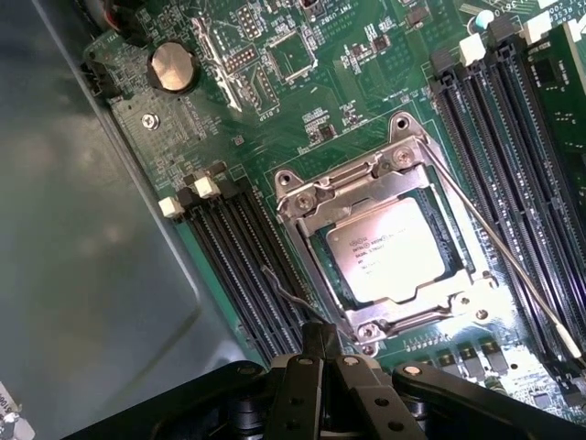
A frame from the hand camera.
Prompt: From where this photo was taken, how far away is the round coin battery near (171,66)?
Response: around 15.7cm

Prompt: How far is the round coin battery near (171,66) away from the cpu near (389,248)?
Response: around 12.5cm

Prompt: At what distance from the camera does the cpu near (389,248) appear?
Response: around 15.8cm

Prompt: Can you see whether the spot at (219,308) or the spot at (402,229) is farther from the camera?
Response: the spot at (219,308)

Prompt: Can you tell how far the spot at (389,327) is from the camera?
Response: around 17.0cm

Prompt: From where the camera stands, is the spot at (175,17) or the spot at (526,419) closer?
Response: the spot at (526,419)

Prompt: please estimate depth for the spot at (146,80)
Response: around 16.6cm

